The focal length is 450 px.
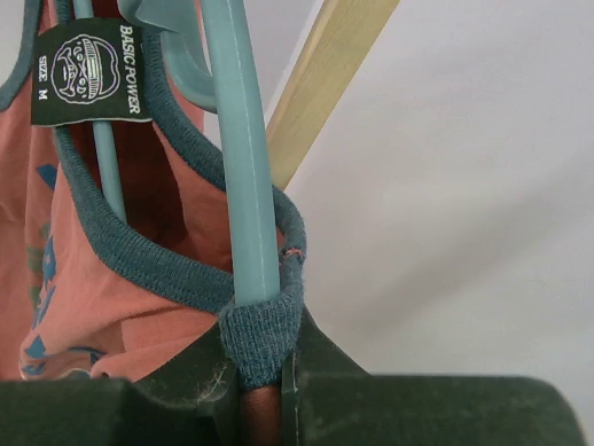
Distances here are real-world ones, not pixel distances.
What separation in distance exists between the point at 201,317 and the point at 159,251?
2.5 cm

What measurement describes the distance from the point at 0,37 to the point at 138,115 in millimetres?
453

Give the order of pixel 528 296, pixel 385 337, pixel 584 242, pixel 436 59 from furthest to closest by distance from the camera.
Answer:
pixel 385 337 > pixel 436 59 > pixel 528 296 > pixel 584 242

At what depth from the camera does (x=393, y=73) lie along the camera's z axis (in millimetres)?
386

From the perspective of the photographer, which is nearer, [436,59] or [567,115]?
[567,115]

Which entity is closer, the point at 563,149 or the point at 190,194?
the point at 190,194

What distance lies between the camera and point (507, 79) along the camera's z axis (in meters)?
0.31

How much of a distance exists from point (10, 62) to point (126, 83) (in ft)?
1.54

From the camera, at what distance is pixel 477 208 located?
323 millimetres

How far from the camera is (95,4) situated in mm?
169

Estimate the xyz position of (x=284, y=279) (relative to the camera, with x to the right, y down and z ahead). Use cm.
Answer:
(-0.3, 1.3, 10.2)

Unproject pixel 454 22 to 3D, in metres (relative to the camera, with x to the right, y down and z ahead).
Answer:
(0.117, -0.149, 0.342)

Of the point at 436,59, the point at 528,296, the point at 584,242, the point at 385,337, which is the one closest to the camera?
the point at 584,242

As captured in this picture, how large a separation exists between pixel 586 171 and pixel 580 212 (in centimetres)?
2.4

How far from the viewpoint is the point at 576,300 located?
0.27 meters

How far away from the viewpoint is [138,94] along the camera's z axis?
0.512 feet

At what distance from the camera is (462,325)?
330mm

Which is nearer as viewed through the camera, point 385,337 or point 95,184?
point 95,184

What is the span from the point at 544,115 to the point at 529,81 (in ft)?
0.08

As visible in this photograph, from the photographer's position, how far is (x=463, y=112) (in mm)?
333

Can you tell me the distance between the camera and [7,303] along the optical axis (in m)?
0.38

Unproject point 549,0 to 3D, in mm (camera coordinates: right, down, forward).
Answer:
(159, -140, 290)

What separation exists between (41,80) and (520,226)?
0.920 feet
